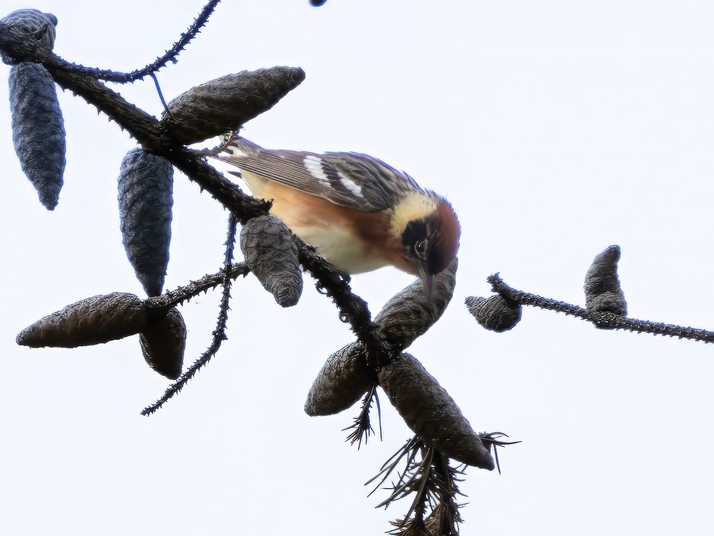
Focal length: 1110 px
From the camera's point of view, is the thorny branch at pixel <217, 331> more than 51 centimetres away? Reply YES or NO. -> NO
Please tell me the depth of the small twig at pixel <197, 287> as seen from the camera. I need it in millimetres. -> about 362 millimetres
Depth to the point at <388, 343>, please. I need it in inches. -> about 15.6 inches
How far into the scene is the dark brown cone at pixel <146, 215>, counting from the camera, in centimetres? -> about 33.9 centimetres
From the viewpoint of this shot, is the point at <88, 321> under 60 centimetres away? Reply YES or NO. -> YES
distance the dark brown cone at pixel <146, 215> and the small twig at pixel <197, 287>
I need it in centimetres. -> about 3.4 centimetres
